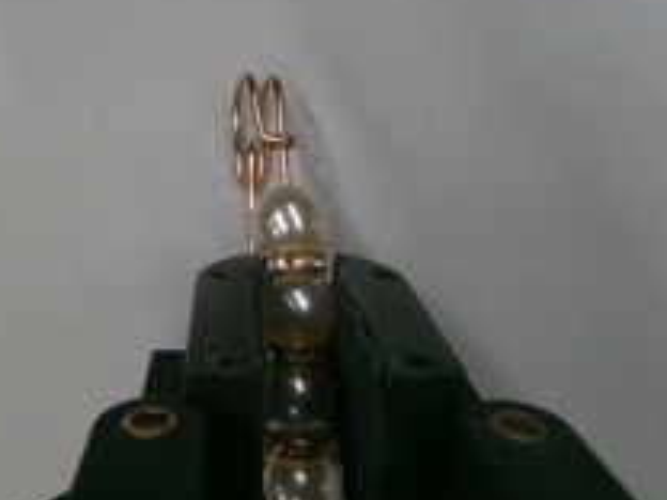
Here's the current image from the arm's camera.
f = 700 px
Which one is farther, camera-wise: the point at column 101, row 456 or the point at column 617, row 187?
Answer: The point at column 617, row 187.
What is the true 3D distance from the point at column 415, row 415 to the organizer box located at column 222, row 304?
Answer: Can't see any organizer box.
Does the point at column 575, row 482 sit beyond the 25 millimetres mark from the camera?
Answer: Yes.
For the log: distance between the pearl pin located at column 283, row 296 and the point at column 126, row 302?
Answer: About 36 millimetres.
